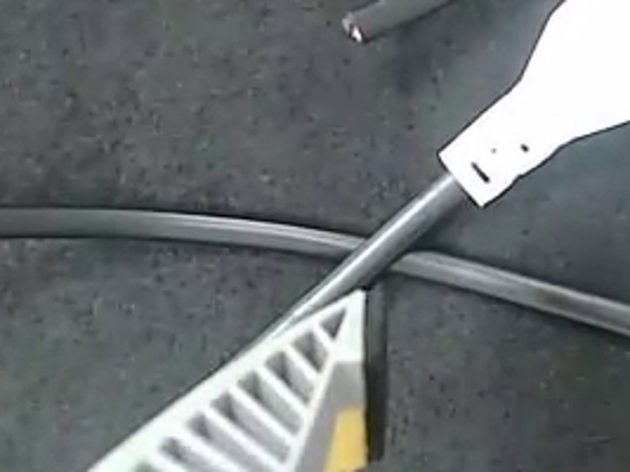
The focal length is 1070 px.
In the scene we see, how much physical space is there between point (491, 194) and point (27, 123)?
0.240 feet

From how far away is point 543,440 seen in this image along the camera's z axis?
152 millimetres

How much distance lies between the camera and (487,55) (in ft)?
0.511

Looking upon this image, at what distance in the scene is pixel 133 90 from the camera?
0.168m

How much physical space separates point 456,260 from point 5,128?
0.073 m

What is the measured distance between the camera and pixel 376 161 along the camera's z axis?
15.9 centimetres

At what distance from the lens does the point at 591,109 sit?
0.144m

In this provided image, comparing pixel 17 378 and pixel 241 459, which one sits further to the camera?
pixel 17 378

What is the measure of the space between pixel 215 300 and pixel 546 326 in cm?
4.9

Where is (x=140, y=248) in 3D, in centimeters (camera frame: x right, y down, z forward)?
(-2.6, 0.2, 16.7)

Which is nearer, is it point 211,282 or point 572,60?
point 572,60

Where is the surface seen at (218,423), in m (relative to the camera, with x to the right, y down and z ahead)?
(-0.009, 0.018, 0.105)

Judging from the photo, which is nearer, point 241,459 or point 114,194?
point 241,459

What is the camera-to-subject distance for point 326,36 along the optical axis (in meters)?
0.161

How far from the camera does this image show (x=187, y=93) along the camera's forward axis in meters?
0.166

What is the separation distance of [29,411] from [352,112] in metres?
0.066

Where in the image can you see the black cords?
[407,232]

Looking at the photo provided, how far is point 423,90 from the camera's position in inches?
6.21
